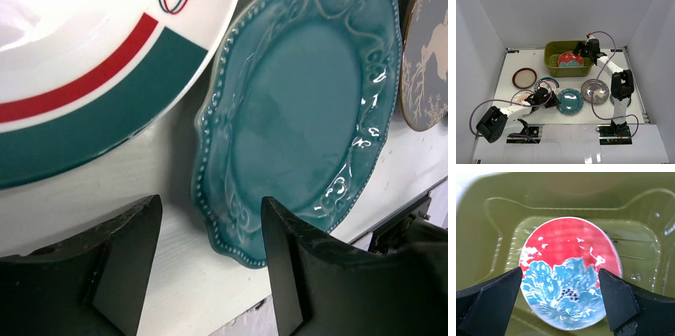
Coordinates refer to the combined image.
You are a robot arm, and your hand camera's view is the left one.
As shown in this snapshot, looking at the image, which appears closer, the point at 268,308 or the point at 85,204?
the point at 85,204

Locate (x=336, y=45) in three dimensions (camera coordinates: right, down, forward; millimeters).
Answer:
(76, -83, 190)

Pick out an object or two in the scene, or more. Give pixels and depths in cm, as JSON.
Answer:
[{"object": "scalloped teal plate", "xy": [303, 124], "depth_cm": 19.8}]

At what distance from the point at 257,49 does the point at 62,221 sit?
0.123 meters

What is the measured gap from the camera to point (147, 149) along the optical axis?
0.138m

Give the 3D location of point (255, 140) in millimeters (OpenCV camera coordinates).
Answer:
(20, -17, 174)

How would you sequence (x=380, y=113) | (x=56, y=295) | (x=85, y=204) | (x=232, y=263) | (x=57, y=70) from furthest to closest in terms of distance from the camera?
(x=380, y=113) → (x=232, y=263) → (x=85, y=204) → (x=57, y=70) → (x=56, y=295)

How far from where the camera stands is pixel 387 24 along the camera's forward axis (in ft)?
0.639

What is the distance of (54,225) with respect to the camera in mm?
122

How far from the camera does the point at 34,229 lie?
0.385 ft

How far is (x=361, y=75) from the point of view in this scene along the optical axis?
0.219 metres

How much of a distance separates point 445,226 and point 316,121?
2.170 ft

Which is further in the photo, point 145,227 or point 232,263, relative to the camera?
point 232,263

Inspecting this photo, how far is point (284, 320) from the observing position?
0.092m

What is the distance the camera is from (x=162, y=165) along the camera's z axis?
147 millimetres

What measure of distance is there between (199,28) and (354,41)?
13.5cm

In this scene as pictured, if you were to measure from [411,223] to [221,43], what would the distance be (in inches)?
17.55

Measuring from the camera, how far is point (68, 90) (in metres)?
0.099
